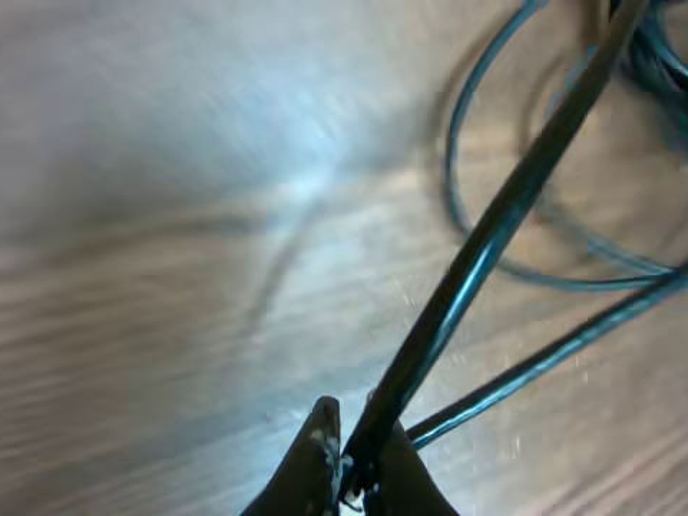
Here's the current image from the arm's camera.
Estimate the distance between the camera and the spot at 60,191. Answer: approximately 149 mm
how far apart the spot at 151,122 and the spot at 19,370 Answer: approximately 90 mm
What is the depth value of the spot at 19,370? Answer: approximately 150 mm
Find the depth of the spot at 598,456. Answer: approximately 211 mm
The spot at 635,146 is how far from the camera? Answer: approximately 202 mm
